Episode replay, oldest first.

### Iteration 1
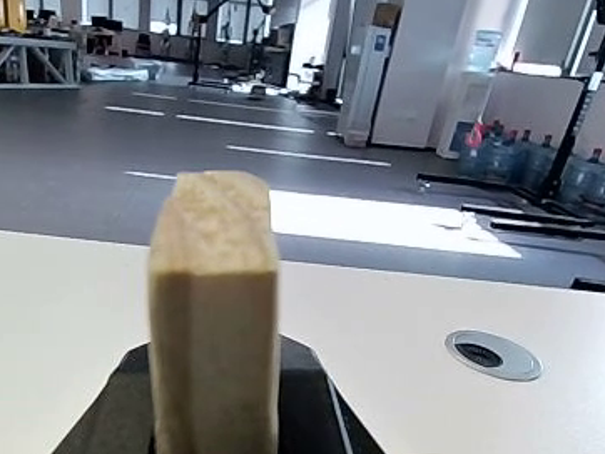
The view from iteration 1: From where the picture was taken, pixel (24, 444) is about 8 inches away.
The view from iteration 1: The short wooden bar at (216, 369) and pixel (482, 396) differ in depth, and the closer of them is the short wooden bar at (216, 369).

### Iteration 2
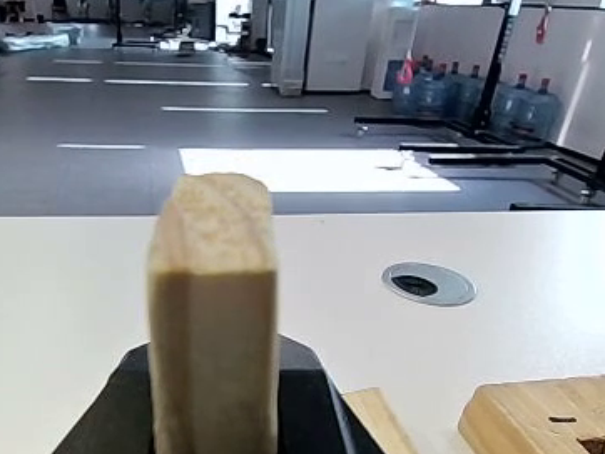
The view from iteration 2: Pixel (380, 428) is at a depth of 8 inches.
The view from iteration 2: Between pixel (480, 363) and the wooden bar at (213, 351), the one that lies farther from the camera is pixel (480, 363).

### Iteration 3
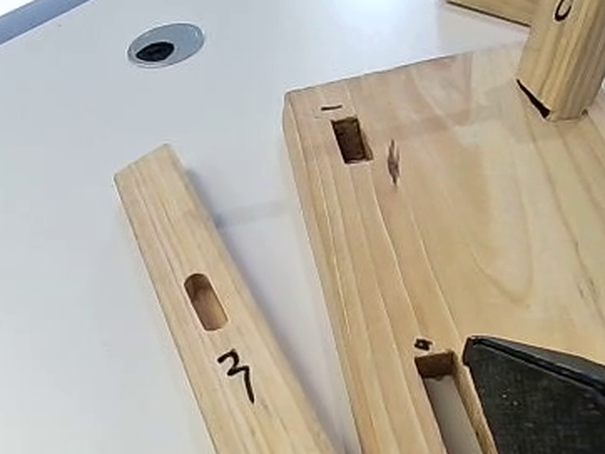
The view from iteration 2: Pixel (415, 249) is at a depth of 16 inches.

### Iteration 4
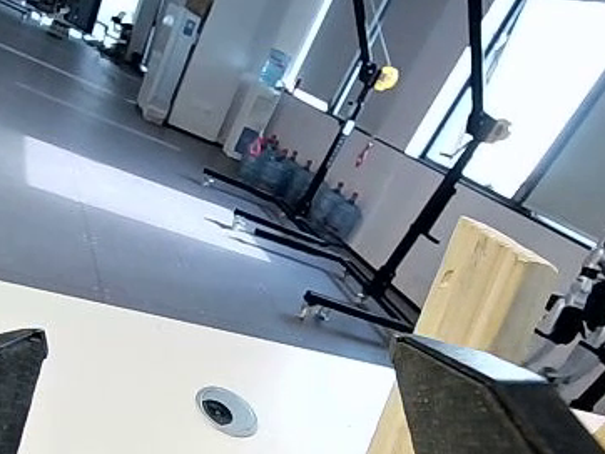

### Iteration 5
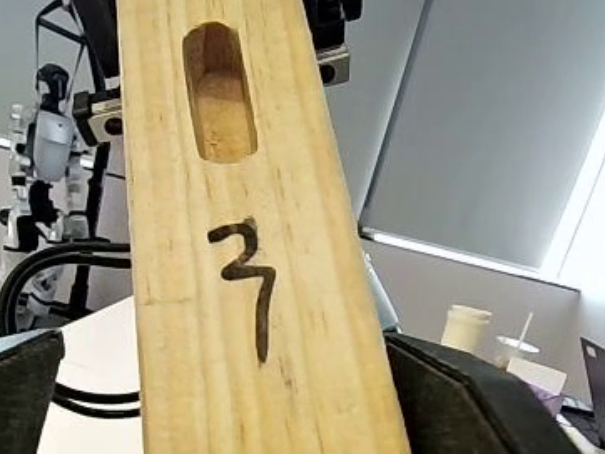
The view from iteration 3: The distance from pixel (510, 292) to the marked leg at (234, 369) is 4 inches.

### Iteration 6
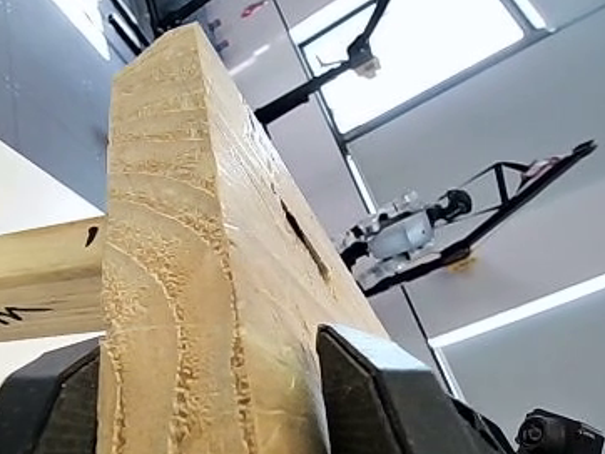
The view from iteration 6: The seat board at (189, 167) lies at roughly 4 inches from the camera.
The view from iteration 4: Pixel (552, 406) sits 3 inches from the camera.
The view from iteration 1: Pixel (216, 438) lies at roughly 2 inches from the camera.
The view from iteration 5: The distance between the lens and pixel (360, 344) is 3 inches.
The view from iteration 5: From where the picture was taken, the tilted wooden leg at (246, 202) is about 3 inches away.
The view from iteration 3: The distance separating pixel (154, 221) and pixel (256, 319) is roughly 3 inches.
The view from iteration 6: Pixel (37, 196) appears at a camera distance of 17 inches.
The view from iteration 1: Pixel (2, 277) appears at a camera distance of 13 inches.
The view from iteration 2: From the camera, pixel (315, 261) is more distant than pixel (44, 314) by 4 inches.
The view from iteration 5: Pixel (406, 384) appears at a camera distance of 3 inches.
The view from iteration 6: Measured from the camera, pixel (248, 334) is 3 inches away.
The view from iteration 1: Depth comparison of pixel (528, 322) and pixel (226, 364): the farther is pixel (528, 322).
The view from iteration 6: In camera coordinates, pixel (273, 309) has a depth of 4 inches.
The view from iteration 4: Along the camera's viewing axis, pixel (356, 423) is 20 inches out.
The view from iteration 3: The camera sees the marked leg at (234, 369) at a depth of 7 inches.
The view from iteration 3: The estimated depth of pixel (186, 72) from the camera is 14 inches.
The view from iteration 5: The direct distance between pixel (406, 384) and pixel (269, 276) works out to 1 inch.
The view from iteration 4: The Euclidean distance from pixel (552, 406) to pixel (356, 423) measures 18 inches.
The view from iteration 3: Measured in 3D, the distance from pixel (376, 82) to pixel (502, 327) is 6 inches.
